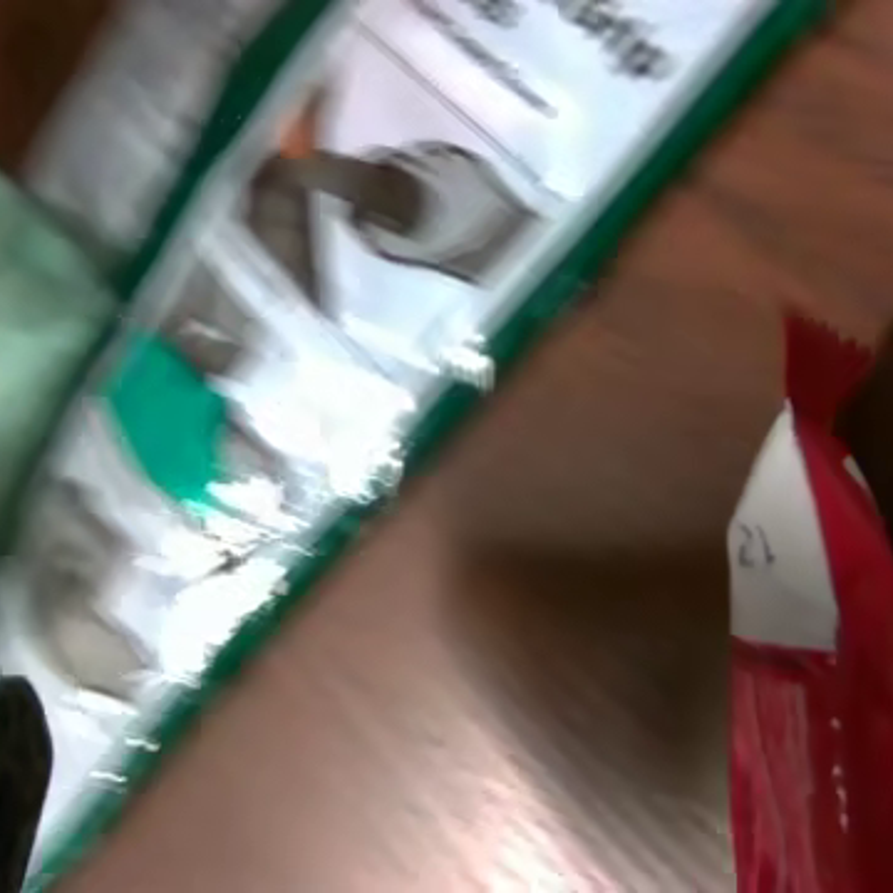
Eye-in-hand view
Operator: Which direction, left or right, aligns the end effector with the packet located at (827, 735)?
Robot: right
